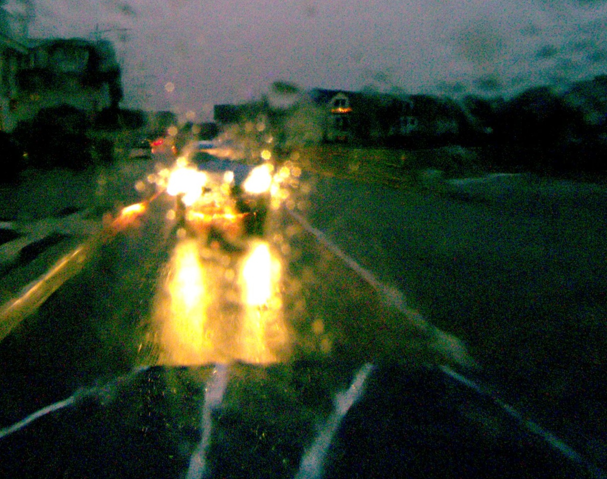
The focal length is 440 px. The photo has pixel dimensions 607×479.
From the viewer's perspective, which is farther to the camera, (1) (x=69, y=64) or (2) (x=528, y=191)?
(1) (x=69, y=64)

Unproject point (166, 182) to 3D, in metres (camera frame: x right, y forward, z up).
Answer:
(-5.48, 16.63, 2.20)

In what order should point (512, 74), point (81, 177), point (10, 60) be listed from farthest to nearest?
point (10, 60) > point (512, 74) > point (81, 177)

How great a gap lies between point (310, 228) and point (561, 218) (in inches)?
194

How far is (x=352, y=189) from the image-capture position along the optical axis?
48.5 feet

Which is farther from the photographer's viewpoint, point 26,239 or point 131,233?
point 131,233

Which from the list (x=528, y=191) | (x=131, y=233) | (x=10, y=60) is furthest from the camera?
(x=10, y=60)

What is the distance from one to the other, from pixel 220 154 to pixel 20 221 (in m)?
4.25

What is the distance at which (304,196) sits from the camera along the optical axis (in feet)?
42.5

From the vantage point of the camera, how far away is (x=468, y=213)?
10.5 metres

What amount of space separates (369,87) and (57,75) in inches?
1679

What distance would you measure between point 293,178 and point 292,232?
10535 millimetres

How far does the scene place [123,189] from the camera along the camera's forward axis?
13352 mm

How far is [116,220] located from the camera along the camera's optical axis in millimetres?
7939

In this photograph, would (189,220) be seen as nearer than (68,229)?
No

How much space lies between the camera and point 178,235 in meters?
7.85

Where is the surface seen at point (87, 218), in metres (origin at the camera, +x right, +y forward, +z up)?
(-4.25, 8.03, 0.35)

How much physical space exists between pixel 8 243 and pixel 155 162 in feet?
79.2

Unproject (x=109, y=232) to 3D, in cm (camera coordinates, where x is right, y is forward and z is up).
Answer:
(-328, 703, 7)

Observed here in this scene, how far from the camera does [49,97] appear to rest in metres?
31.5

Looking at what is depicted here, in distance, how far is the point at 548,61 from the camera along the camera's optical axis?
52.6ft

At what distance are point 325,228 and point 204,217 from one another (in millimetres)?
2265

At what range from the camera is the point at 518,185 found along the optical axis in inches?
567
